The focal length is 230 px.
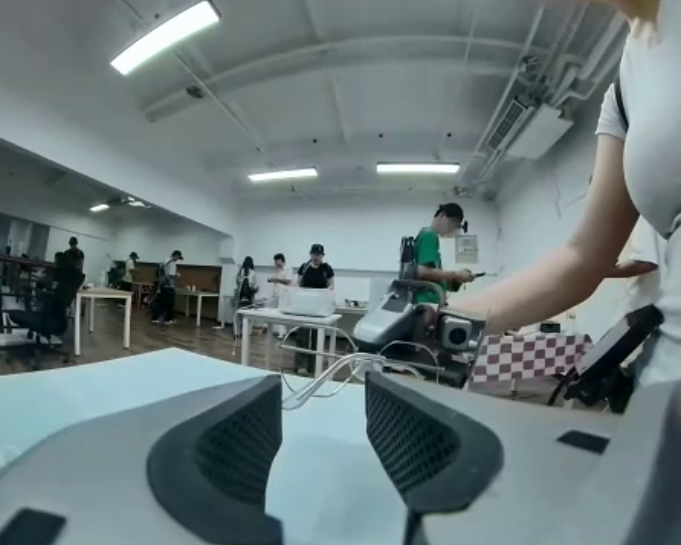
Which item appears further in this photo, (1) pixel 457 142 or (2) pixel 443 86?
(1) pixel 457 142

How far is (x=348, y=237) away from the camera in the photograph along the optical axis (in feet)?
15.200

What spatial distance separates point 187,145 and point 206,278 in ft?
9.405

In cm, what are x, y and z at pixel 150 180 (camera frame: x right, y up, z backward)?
(-287.0, 139.0, -269.2)

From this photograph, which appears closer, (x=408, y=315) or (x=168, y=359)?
(x=408, y=315)

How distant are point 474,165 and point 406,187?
4.394ft

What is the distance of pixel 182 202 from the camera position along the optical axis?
3.378 meters

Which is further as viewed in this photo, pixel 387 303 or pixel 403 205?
pixel 403 205

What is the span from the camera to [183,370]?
51.5cm

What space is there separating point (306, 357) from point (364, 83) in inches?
134.10

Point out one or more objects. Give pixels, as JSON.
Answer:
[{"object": "glasses", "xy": [341, 371]}]

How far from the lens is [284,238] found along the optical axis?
4805mm

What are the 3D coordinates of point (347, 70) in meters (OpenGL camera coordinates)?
(0.119, 2.223, -2.051)

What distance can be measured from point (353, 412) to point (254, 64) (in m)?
3.196

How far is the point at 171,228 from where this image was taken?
473.6cm

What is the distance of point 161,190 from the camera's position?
291.1cm

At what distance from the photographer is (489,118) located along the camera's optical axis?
2619 millimetres

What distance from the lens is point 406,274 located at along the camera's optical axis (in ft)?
5.682
